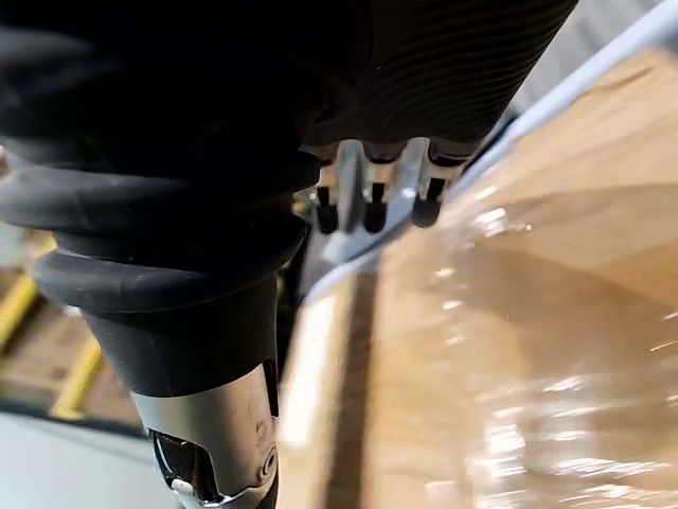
ok so the surface at <378, 133> and the surface at <592, 137>, which one is further away from the camera in this shot Answer: the surface at <592, 137>
ok so the surface at <647, 69> and the surface at <649, 329>, which one is further away from the camera in this shot Answer: the surface at <647, 69>
ok so the surface at <49, 228> and the surface at <507, 313>, which one is further away from the camera in this shot Answer: the surface at <507, 313>
depth from camera for the surface at <517, 312>
Measure in meters. Answer: 0.138m
